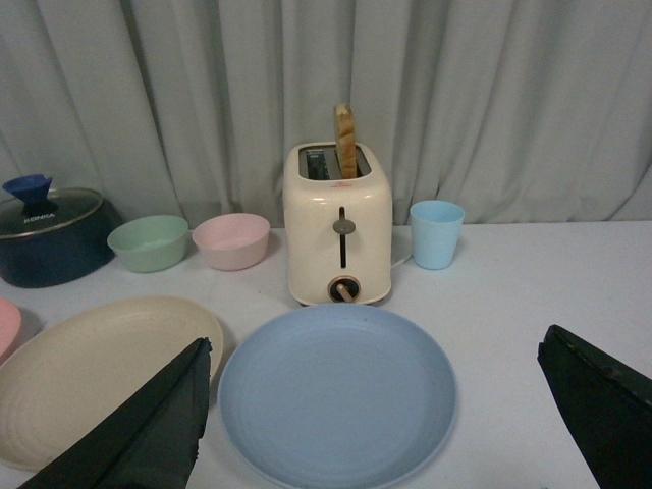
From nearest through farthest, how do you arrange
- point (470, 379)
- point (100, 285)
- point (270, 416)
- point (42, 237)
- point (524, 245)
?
point (270, 416), point (470, 379), point (42, 237), point (100, 285), point (524, 245)

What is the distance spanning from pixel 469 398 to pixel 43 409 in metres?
0.42

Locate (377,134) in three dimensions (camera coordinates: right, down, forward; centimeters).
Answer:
(7.5, -16.9, 60.0)

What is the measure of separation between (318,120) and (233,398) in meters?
0.41

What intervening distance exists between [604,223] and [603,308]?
268 millimetres

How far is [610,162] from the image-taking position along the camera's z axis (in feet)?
2.11

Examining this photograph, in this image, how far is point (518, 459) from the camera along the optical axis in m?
0.34

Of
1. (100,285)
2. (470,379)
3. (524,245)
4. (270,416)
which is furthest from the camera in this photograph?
(524,245)

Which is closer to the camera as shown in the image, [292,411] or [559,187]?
[292,411]

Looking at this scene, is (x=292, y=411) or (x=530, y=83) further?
(x=530, y=83)

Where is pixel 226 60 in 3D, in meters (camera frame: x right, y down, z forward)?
(-0.136, -0.257, 0.549)

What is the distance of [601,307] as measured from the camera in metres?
0.52

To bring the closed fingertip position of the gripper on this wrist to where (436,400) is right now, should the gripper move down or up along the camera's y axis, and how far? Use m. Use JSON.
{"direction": "down", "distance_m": 0.122}

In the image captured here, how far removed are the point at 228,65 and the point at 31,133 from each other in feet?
1.11

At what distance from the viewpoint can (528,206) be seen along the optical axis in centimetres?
69.8

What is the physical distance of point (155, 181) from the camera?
66.5 centimetres

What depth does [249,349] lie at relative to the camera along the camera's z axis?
0.43 m

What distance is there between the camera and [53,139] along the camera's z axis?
619 millimetres

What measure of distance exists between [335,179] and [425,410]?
27.5 cm

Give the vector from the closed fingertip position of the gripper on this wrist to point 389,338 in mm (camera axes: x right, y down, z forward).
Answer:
(64, 79, 360)

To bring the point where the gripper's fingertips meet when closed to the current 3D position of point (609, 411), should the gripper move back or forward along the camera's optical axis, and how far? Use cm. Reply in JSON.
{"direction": "back", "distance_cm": 2.4}

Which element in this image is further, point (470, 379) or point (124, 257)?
point (124, 257)

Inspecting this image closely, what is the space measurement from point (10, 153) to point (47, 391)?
0.43m

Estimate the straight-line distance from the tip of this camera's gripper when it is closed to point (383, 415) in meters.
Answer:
0.31

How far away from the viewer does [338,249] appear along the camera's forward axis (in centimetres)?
46.4

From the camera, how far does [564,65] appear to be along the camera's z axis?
55.7cm

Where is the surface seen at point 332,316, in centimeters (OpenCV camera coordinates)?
(0.7, 7.9, 48.3)
